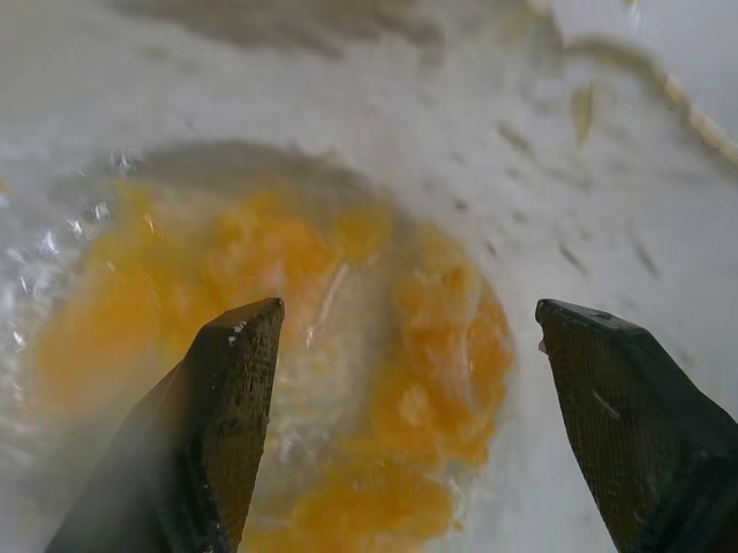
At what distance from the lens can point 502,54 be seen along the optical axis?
0.393 ft

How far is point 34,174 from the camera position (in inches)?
4.64

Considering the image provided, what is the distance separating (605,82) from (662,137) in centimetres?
2.2

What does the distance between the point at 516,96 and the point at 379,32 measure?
4.0 cm

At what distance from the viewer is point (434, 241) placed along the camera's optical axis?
0.124 m

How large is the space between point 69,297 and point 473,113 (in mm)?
114

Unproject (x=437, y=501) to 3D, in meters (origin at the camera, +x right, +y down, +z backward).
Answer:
(0.020, 0.059, -0.120)

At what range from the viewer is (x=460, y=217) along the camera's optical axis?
0.124 meters

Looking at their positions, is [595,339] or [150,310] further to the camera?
[150,310]

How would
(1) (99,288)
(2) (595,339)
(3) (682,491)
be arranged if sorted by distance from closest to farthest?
(3) (682,491), (2) (595,339), (1) (99,288)

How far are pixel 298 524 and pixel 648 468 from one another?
90mm

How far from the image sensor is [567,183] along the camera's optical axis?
0.124 m

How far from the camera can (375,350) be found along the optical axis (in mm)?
122

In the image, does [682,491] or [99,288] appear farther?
[99,288]

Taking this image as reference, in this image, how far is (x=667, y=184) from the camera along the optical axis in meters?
0.124

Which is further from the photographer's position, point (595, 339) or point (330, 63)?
point (330, 63)

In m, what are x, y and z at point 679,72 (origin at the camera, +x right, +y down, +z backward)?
(0.085, -0.055, -0.120)

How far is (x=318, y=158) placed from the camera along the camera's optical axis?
122mm

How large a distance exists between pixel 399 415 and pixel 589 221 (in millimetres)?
74

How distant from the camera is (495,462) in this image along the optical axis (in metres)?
0.126

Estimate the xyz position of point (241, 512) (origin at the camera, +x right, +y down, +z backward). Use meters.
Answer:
(-0.020, 0.038, -0.074)

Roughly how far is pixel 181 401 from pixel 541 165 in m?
0.106

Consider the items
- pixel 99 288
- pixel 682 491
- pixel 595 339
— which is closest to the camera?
pixel 682 491
